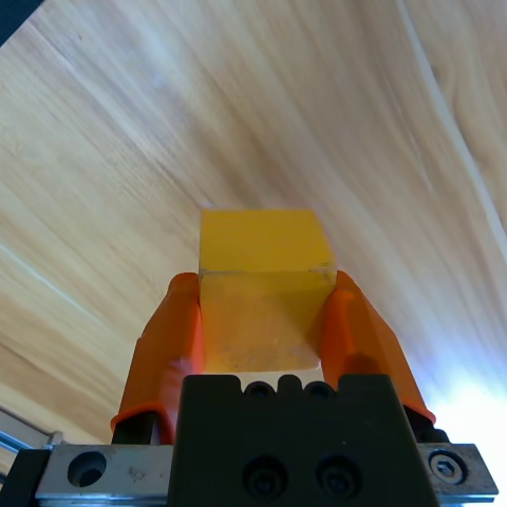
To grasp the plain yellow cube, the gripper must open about 4.0 cm.
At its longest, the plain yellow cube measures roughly 5.6 cm.
